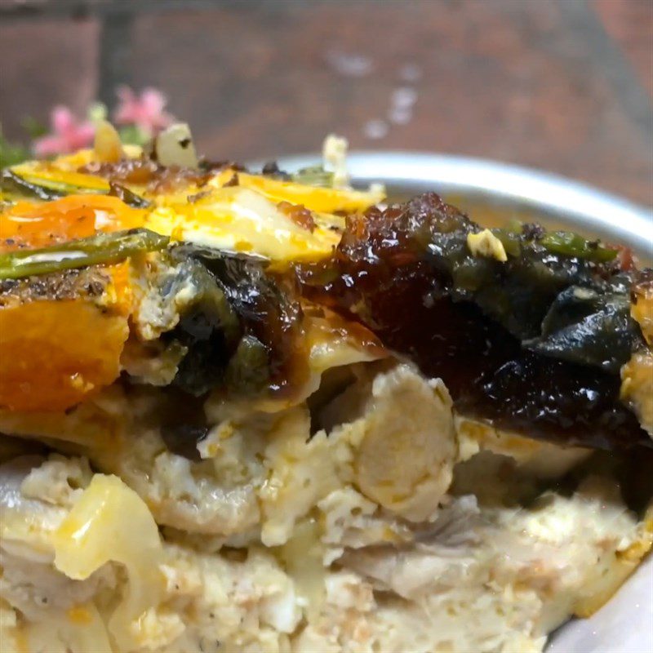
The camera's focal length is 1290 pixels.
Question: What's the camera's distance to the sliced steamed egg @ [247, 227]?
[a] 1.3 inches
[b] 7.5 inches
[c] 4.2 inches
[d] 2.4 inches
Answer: [b]

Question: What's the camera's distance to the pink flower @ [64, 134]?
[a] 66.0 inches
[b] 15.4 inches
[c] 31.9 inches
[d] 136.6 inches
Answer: [b]

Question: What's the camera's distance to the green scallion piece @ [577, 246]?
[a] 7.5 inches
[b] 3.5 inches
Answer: [a]

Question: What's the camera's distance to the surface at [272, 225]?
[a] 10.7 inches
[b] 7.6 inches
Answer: [b]

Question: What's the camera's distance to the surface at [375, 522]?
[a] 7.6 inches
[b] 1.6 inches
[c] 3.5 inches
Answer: [a]

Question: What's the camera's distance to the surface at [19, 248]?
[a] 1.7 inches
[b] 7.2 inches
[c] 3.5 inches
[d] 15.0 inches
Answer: [b]

